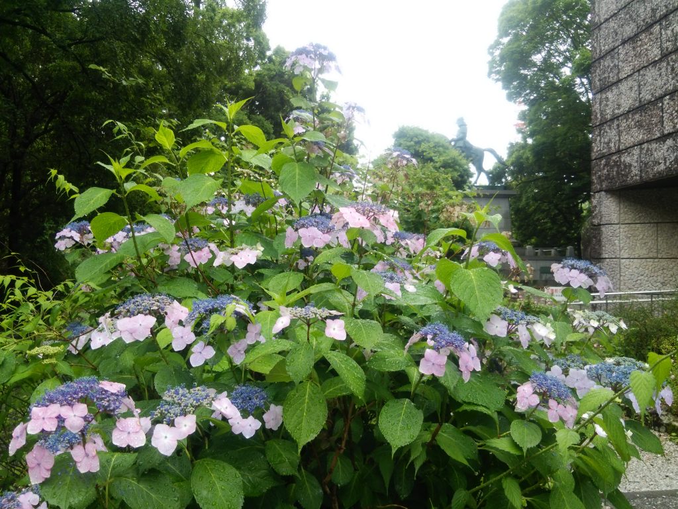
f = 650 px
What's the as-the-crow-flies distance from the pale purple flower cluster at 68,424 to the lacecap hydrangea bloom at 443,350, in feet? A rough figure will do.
2

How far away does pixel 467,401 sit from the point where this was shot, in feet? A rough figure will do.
4

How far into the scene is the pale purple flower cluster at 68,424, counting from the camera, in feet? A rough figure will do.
3

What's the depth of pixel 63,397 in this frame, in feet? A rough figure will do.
3

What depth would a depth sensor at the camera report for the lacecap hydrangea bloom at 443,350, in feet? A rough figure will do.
4

